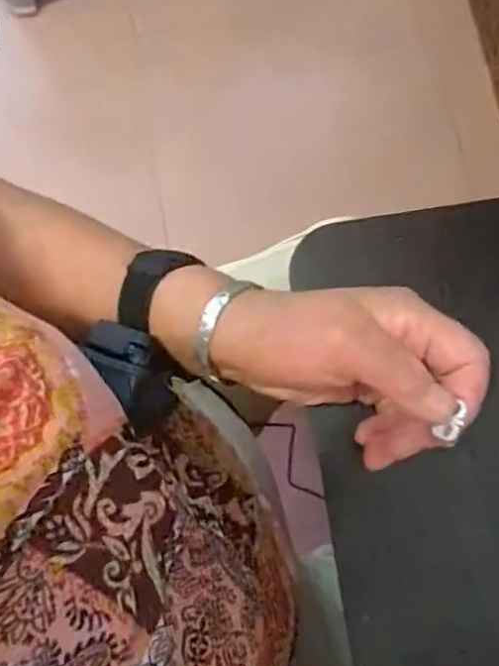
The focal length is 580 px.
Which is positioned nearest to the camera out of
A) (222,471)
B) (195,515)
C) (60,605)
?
(60,605)

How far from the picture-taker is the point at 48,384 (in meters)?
0.228

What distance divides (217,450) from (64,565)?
0.181 metres

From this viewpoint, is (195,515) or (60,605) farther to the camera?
(195,515)

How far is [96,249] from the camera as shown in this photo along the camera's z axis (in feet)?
1.083

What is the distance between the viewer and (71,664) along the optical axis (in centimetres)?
19.3

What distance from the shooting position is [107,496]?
0.753 ft

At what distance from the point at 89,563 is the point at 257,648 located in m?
0.140

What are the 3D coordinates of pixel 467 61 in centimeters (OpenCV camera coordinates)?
(48.1, -59.1, 119.3)

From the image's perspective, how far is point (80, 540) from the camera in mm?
214

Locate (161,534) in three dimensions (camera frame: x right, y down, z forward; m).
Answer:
(-0.036, 0.088, 0.260)

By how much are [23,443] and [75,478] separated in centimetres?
2.3

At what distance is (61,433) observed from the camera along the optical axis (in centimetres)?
22.0

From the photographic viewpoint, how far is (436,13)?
1.206 m

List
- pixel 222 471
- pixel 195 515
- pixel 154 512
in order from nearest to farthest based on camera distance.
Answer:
pixel 154 512 < pixel 195 515 < pixel 222 471

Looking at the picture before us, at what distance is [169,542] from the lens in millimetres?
262

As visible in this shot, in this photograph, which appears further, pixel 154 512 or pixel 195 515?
pixel 195 515

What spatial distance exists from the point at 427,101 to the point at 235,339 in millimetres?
1217

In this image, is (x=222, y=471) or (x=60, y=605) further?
(x=222, y=471)

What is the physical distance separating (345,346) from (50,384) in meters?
0.115

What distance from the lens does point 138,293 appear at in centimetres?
29.7

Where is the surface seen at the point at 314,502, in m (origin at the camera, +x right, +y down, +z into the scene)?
(0.086, 0.213, 0.725)

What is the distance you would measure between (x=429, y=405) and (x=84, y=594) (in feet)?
0.480
